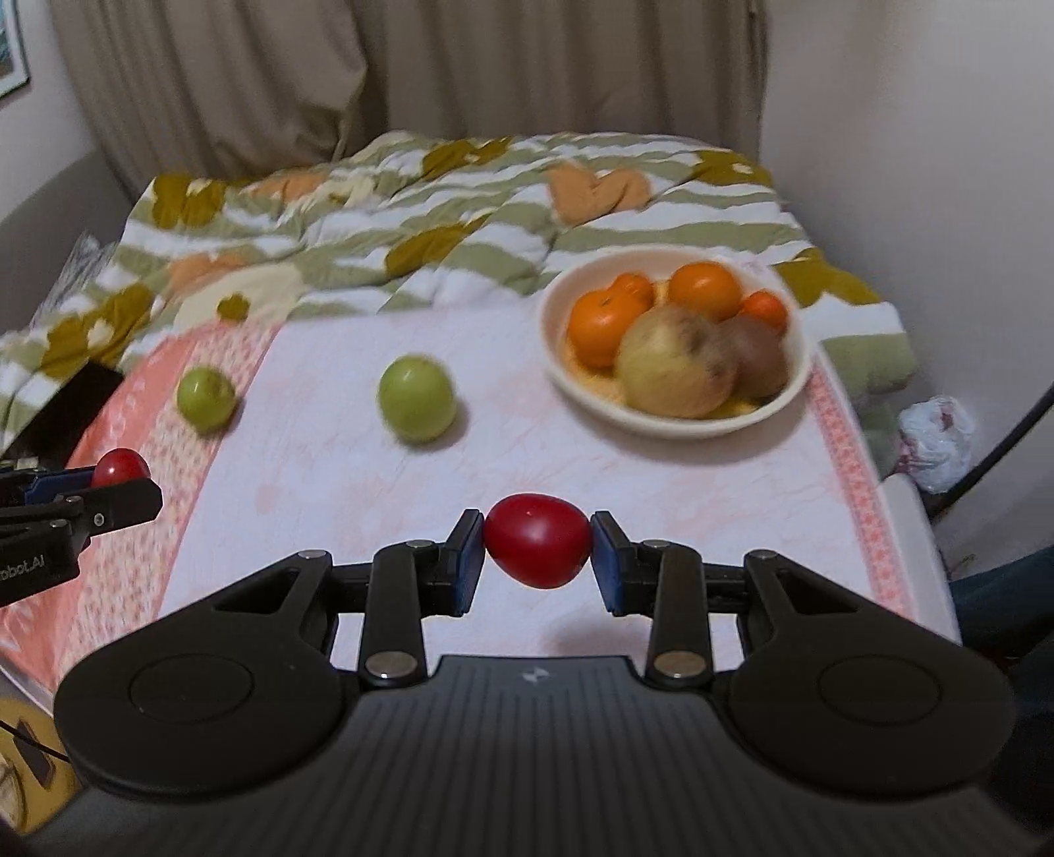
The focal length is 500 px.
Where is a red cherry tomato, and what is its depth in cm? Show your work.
Pixel: (539, 540)
Edge pixels: (515, 579), (556, 498)
Span in the image = sqrt((556 - 515)^2 + (579 - 498)^2) = 91 px
True span ≈ 2.5 cm
Depth = focal length * true span / span in the image = 500 * 2.5 / 91 = 13.7 cm
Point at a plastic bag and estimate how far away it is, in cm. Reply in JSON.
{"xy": [935, 430], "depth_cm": 57.8}
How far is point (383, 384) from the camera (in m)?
0.31
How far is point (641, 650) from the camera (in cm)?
22.3
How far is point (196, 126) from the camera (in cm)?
108.6
